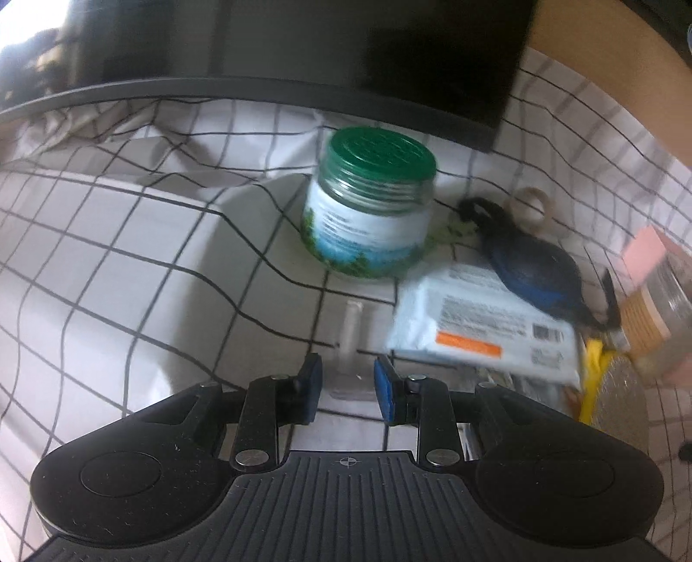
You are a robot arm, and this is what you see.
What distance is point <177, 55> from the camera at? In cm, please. 16.5
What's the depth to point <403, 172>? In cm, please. 16.3
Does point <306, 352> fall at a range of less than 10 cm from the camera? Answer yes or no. No.
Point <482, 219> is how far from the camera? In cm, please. 26.0
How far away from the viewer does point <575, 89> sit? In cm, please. 21.7
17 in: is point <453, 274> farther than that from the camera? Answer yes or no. No.
